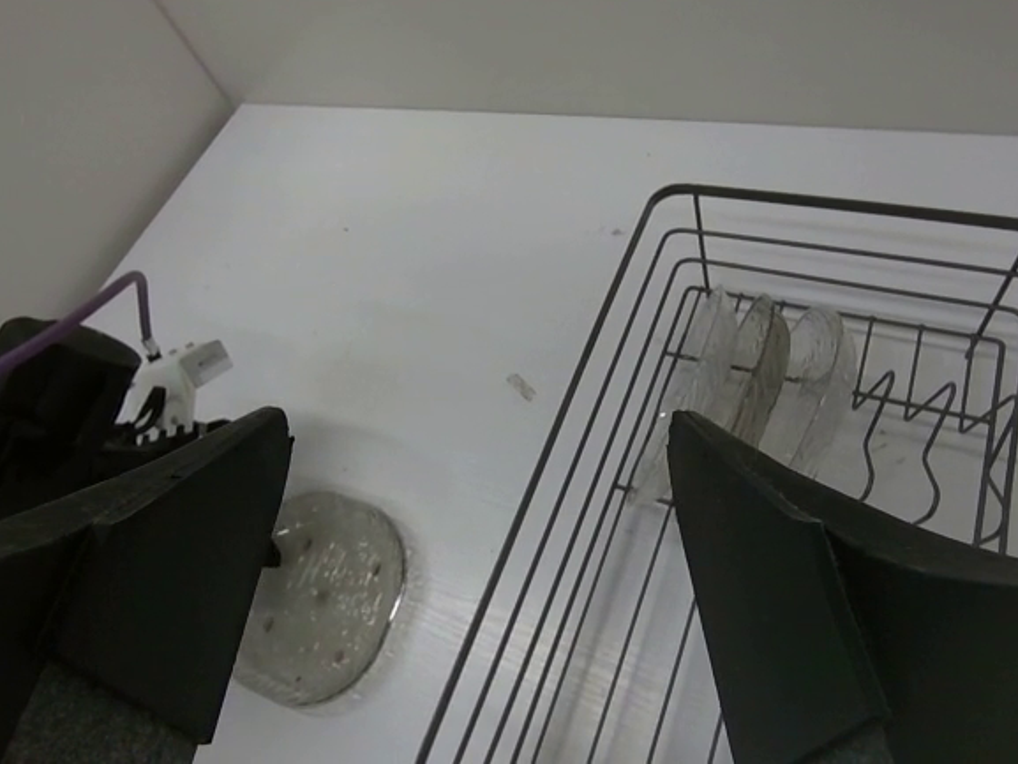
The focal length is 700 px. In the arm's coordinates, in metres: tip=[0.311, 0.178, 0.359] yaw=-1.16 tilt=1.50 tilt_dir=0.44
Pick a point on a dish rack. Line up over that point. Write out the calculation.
Dish rack: at (583, 662)
Spot straight below the gripper: (668, 682)
Gap right in the image ~ -0.052 m
Gap up in the image ~ 0.014 m
Image right, in the arm's axes = (cos(yaw), sin(yaw)) = (cos(-1.16), sin(-1.16)) = (0.399, -0.917)
Image up, in the arm's axes = (-sin(yaw), cos(yaw)) = (0.917, 0.399)
Move = gap right * image right + gap up * image up = -0.052 * (0.399, -0.917) + 0.014 * (0.917, 0.399) = (-0.008, 0.053) m
Goal = tip + move = (0.311, 0.178) + (-0.008, 0.053) = (0.303, 0.231) m
Length of the move = sqrt((-0.008)**2 + 0.053**2) = 0.054 m
Lined up to begin with (within 0.02 m)? 0.054 >= 0.02, so no
